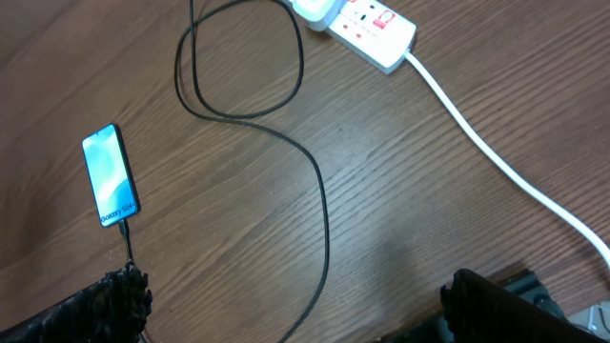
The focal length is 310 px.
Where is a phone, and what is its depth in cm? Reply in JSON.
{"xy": [112, 186], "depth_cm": 49.3}
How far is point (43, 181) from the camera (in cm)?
54.8
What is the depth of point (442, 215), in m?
0.368
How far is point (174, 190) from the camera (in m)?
0.472
